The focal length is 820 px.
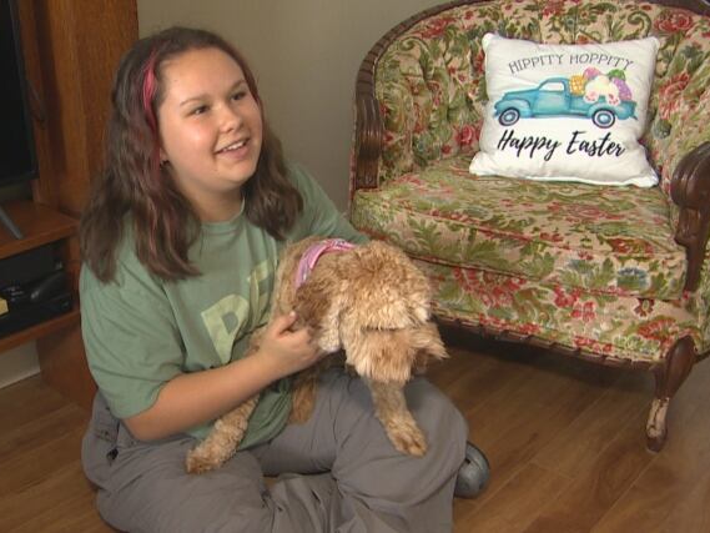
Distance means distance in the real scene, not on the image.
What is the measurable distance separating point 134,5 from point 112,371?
0.74m

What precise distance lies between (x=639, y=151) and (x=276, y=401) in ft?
3.80

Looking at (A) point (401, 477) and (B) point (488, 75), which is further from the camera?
(B) point (488, 75)

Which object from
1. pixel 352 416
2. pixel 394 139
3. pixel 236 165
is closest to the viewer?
pixel 236 165

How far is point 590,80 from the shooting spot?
208 centimetres

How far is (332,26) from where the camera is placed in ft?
8.21

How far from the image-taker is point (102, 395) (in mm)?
1481

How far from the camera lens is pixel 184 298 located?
4.44ft

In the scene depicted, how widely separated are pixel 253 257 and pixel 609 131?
1.06 metres

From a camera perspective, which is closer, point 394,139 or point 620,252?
point 620,252

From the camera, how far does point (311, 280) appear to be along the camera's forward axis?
4.00 feet

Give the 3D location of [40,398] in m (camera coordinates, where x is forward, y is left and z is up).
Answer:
(1.97, 0.75, -0.32)

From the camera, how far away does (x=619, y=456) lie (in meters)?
1.82

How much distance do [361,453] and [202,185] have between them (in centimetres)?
55

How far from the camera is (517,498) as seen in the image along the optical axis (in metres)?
1.68

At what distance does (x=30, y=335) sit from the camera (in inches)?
66.2

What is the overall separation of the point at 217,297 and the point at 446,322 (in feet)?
2.49

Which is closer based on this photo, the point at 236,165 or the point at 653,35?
the point at 236,165

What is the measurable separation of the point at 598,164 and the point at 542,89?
25 cm

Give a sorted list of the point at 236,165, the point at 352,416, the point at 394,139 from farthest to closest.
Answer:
the point at 394,139
the point at 352,416
the point at 236,165

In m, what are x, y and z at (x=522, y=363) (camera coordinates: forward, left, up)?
(2.17, -0.44, -0.26)

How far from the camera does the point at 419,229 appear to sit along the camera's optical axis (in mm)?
1911

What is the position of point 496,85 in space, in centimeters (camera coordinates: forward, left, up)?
(218, -38, 48)
